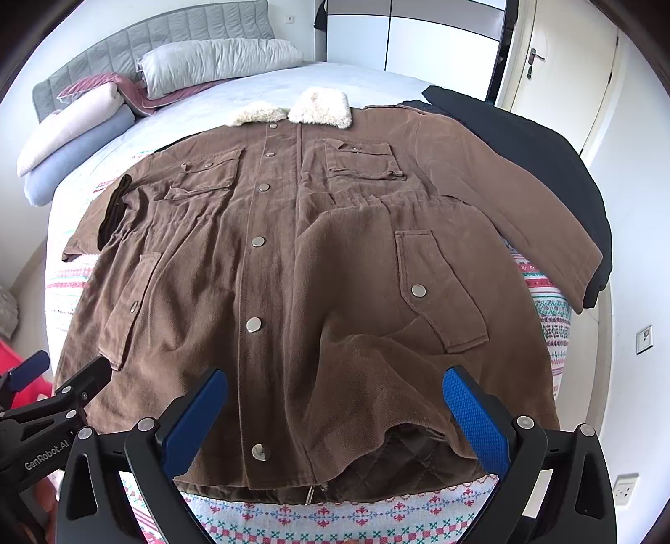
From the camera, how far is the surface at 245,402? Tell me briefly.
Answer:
Depth: 18.0 cm.
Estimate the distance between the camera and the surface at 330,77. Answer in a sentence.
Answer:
The surface at 330,77 sits about 96.0 cm away.
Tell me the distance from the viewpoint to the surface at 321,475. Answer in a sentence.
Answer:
I'd estimate 12.1 cm.
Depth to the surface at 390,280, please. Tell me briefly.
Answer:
25.6 cm or so.
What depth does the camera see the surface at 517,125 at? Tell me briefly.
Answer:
Close to 42.0 cm.
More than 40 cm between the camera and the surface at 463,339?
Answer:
No
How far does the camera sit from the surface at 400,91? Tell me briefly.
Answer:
About 82.8 cm.
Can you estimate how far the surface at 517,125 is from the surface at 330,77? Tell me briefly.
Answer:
Best guess: 89.7 cm.
